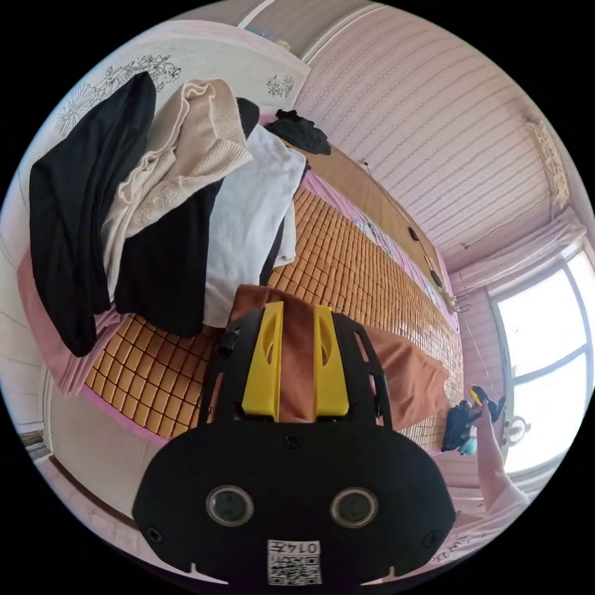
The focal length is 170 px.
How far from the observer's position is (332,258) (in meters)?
0.512

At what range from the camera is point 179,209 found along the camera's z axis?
13.3cm

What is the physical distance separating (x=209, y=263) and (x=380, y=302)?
0.555 meters

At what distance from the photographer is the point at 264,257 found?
220 millimetres

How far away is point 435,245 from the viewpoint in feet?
5.115

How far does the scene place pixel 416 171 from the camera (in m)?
1.086

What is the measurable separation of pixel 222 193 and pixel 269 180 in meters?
0.067

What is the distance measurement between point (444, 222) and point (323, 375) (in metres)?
2.165

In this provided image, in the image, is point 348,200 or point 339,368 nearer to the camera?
point 339,368

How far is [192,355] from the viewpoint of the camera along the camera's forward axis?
0.831 feet

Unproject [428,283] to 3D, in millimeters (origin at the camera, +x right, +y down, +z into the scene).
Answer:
(856, -128, 960)

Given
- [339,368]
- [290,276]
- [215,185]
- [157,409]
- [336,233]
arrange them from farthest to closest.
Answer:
1. [336,233]
2. [290,276]
3. [157,409]
4. [215,185]
5. [339,368]

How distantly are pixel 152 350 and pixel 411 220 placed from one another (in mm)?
1954

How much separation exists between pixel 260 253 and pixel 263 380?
0.579ft

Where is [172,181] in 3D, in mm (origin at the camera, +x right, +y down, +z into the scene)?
(-109, -105, 103)

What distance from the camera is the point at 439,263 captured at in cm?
136.2

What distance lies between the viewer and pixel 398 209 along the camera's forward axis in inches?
48.67

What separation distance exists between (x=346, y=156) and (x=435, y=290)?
4.241 feet

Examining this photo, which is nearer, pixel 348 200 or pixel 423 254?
pixel 348 200

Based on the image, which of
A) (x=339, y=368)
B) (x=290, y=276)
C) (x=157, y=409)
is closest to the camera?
(x=339, y=368)

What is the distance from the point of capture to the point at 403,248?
91.0 centimetres

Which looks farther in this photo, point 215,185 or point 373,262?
point 373,262

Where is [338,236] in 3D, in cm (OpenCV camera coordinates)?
(13.9, -23.2, 57.5)
